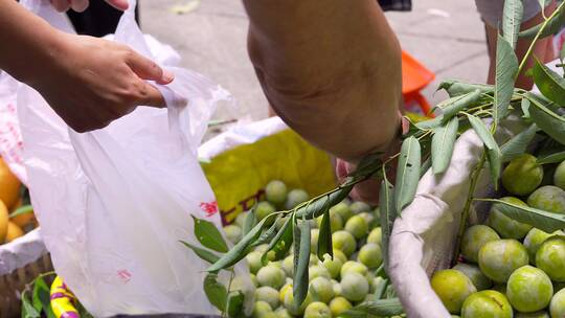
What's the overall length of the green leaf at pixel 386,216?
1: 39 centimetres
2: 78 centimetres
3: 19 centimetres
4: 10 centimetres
4

